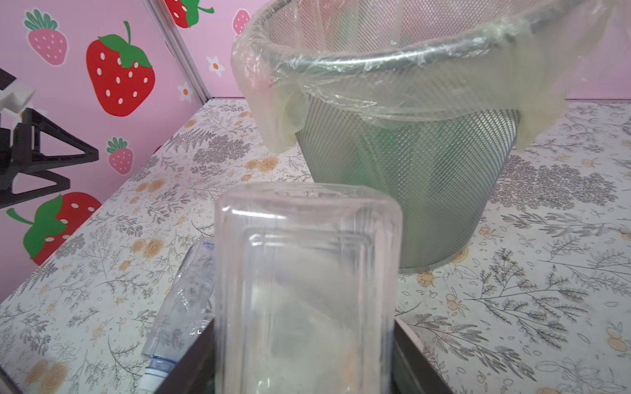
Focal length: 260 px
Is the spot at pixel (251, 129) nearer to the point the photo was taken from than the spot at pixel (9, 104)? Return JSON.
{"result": false}

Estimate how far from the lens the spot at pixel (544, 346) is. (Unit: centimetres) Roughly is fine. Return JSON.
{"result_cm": 29}

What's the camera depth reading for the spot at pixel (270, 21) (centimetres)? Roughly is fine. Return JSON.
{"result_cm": 27}

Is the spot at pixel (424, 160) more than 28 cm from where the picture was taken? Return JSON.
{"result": false}

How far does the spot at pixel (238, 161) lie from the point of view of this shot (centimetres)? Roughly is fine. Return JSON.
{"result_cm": 60}

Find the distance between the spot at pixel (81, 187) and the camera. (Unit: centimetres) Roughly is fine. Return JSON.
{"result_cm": 62}

